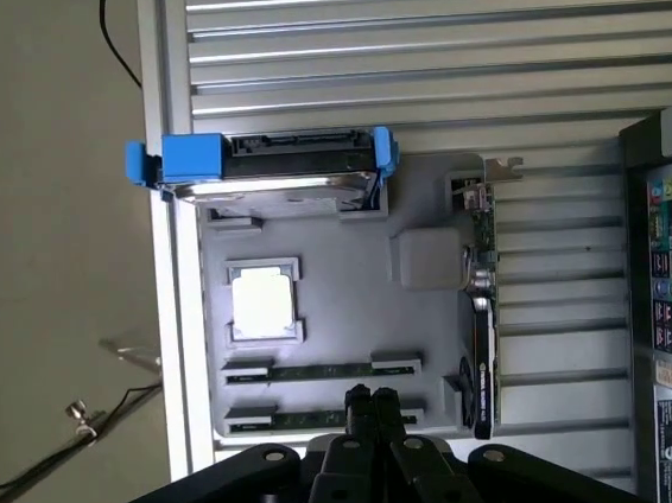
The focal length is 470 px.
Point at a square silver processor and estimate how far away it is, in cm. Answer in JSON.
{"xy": [266, 322], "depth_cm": 34.3}
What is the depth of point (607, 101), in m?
0.350
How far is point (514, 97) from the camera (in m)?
0.353
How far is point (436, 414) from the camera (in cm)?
35.6
